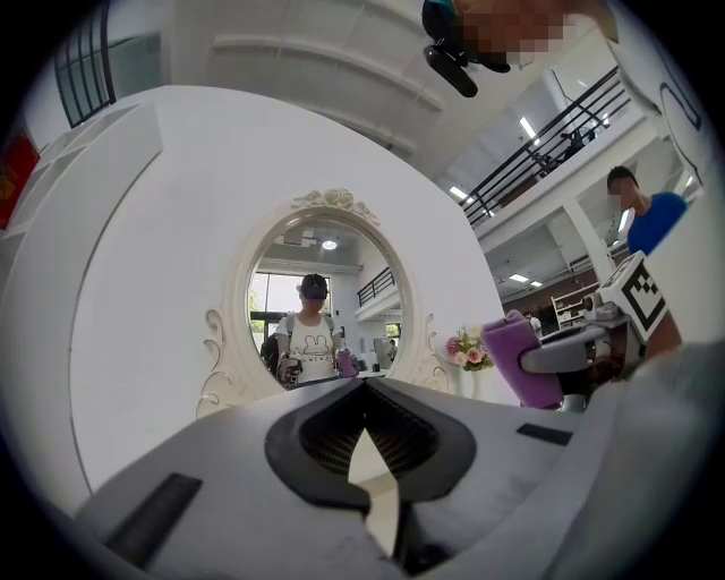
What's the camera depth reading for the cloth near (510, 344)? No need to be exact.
Its depth is about 16 cm.
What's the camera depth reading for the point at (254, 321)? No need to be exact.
Its depth is about 34 cm.
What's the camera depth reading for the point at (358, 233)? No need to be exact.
Its depth is about 61 cm.
